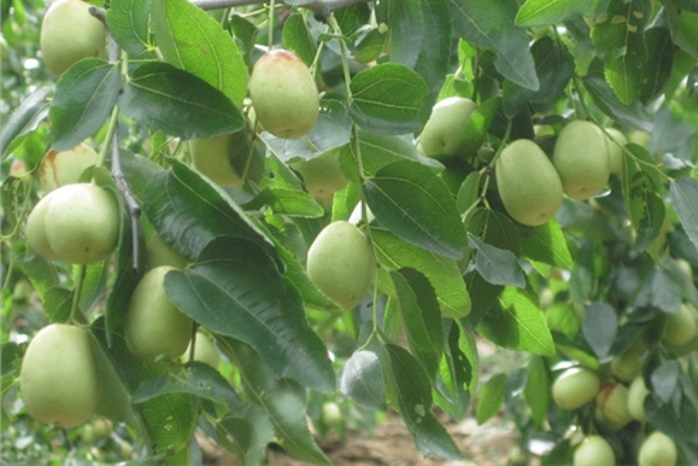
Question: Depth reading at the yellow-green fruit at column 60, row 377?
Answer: Roughly 56.2 cm

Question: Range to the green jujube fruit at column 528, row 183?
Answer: Roughly 71.6 cm

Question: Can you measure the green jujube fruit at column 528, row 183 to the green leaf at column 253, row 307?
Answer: Roughly 18.0 cm

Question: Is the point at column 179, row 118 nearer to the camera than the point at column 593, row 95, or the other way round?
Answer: The point at column 179, row 118

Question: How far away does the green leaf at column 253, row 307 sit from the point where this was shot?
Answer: Roughly 56.6 cm

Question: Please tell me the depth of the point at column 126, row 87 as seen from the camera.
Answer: Roughly 60.1 cm

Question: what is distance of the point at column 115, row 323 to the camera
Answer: Roughly 57.0 cm

